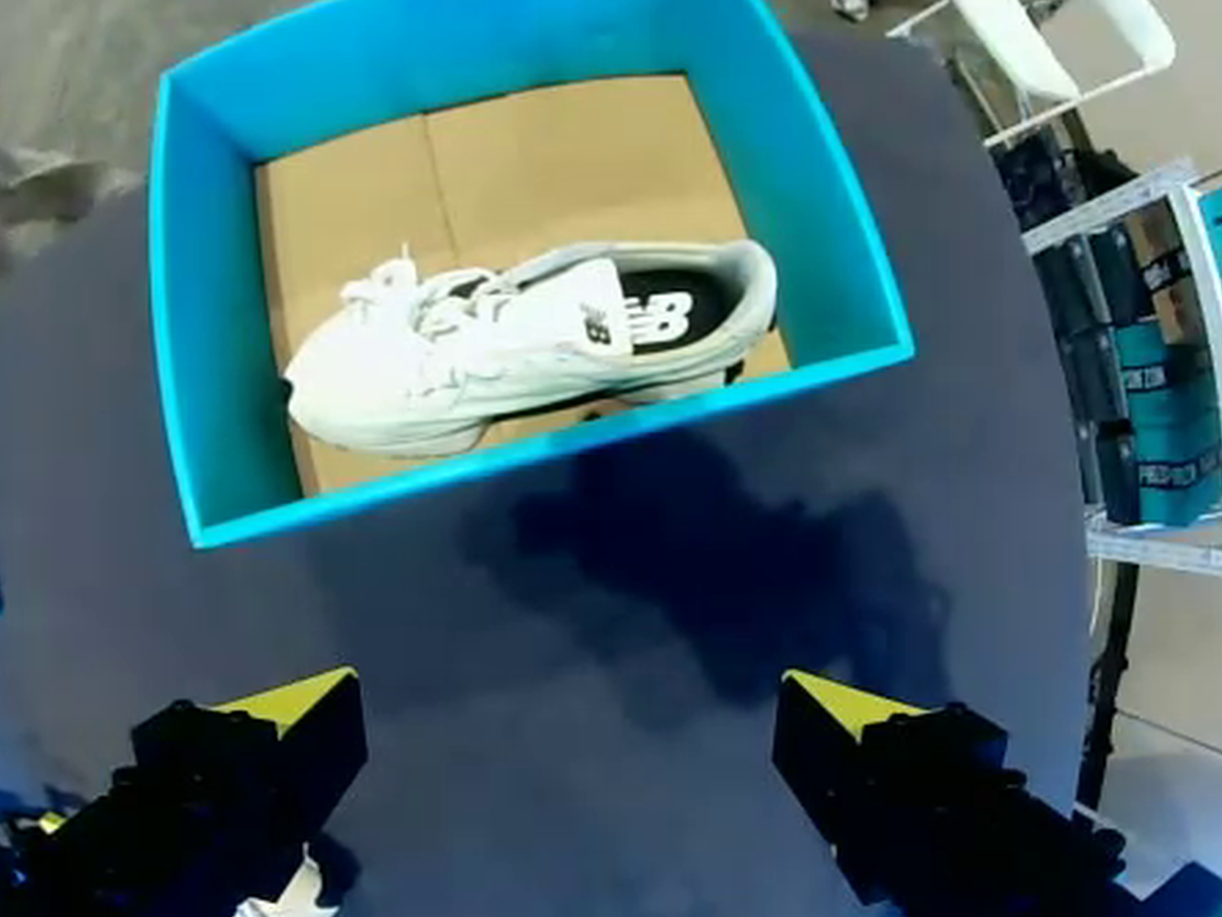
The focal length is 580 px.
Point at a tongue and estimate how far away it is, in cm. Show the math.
Position in the image: (573, 309)
Endpoints: (505, 308), (623, 308)
Span in pixels = 623 - 505 = 118 px
Physical span ≈ 6.0 cm
Distance from the camera = focal length · physical span / span in pixels = 580 · 6.0 / 118 = 29.5 cm
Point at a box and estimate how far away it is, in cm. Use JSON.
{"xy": [419, 42], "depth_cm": 29.8}
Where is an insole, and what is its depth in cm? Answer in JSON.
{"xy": [678, 309], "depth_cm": 33.8}
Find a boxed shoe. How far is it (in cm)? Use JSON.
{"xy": [372, 152], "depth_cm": 37.2}
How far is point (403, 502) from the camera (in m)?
0.379
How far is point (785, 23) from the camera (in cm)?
39.9
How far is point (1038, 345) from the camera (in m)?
0.410
